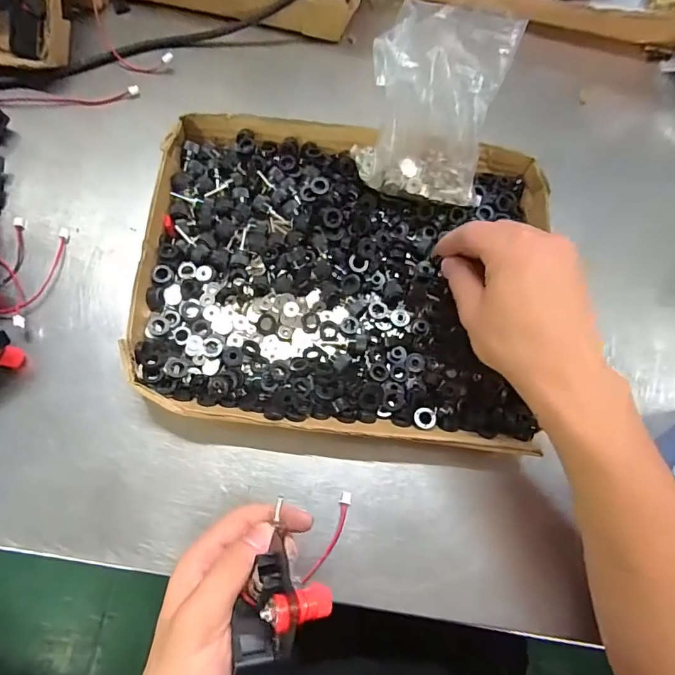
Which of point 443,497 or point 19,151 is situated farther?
point 19,151

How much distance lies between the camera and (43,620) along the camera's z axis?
936 millimetres

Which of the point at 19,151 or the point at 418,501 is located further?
the point at 19,151

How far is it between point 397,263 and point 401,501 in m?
0.19

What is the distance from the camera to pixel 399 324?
1.226 feet

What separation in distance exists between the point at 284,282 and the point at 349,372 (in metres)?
0.09

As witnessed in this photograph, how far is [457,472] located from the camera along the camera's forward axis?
356mm

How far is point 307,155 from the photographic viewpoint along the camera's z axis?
409 mm

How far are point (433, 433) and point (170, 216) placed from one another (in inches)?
10.52

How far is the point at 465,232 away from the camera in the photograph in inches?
12.81

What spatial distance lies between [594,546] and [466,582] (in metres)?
0.09

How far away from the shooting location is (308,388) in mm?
344

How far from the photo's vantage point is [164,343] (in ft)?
1.13

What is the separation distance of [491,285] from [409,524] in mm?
181

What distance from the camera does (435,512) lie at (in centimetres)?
34.4

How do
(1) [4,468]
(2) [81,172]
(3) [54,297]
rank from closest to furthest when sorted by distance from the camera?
(1) [4,468] < (3) [54,297] < (2) [81,172]

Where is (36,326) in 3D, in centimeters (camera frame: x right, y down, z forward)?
(-23.6, -0.8, 34.9)

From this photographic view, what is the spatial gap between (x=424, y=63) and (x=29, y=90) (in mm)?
329

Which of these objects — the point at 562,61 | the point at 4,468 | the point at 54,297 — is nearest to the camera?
the point at 4,468

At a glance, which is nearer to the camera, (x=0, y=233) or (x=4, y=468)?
(x=4, y=468)

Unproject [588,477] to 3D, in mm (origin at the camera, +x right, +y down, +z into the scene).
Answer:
(144, 81, 271)

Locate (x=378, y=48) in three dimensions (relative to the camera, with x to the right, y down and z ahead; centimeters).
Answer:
(2.7, -20.0, 33.9)

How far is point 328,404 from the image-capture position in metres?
0.34
